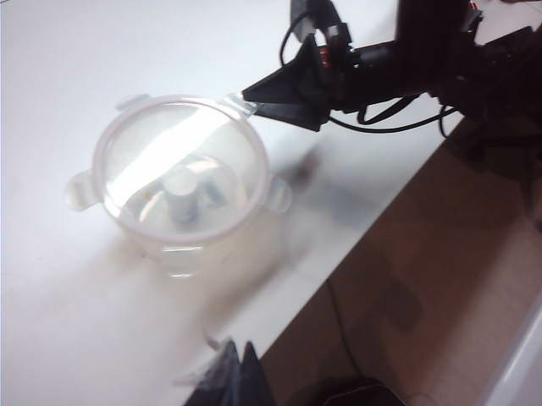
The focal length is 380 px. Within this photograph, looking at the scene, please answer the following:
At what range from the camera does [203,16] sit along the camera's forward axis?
0.565 metres

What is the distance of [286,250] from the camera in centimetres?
42.7

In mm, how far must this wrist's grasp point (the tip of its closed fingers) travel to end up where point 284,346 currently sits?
1086

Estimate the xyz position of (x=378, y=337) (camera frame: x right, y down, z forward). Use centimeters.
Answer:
(30.5, 41.0, 118.0)

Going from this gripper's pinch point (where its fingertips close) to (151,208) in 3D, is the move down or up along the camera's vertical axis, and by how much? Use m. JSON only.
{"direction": "up", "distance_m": 0.034}

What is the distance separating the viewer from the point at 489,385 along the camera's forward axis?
1.413ft

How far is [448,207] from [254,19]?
1.138m

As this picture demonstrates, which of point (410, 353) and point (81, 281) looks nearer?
point (81, 281)

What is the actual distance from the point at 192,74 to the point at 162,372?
0.363m

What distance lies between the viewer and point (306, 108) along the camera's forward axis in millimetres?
370

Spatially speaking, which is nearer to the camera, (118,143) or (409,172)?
(118,143)

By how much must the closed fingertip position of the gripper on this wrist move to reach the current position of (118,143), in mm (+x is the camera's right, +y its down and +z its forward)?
(-133, -92, 249)

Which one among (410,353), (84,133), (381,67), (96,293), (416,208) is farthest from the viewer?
(416,208)

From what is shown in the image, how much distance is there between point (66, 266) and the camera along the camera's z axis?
37.6cm

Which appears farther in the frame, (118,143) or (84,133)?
(84,133)

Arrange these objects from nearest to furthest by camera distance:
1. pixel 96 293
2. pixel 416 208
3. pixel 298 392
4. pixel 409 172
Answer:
1. pixel 96 293
2. pixel 409 172
3. pixel 298 392
4. pixel 416 208

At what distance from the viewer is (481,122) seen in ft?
1.129

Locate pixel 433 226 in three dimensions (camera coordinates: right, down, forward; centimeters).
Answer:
(56.3, 8.1, 140.1)

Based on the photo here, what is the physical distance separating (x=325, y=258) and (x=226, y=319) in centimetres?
12.7

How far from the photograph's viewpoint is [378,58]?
0.332 m

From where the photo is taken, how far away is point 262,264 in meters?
0.415

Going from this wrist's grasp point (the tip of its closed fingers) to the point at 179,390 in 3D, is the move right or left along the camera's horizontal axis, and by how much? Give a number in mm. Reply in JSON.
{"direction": "left", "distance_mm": 79}

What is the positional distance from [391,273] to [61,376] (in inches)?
43.68

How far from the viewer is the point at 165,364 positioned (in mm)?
354

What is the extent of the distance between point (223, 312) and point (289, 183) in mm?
171

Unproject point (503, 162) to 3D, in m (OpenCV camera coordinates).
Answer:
(0.937, -0.171, 1.609)

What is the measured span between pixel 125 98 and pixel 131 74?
0.040 m
